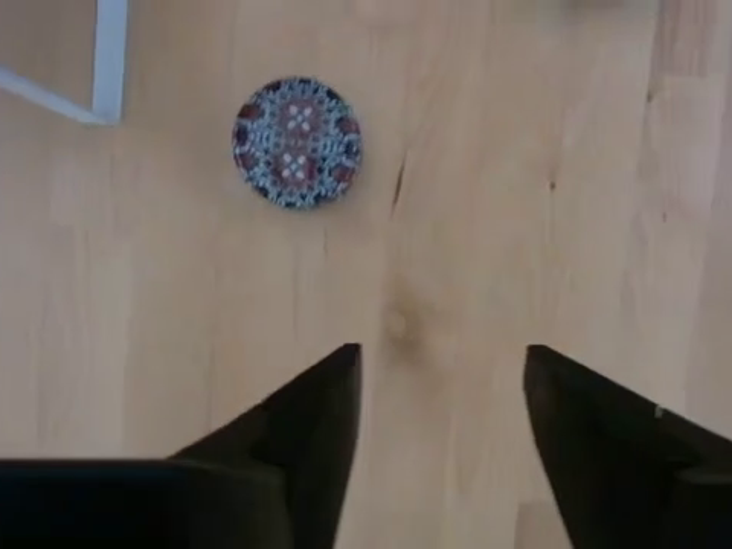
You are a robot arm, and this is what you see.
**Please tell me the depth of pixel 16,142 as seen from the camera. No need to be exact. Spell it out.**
Eleven inches

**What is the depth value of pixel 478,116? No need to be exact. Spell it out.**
Eleven inches

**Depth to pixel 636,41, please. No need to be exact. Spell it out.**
Eleven inches

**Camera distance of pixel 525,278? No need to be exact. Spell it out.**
Eleven inches

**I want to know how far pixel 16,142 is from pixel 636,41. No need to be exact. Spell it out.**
Fourteen inches

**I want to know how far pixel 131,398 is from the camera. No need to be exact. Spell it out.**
Eleven inches

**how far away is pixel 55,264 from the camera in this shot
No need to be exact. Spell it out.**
Eleven inches

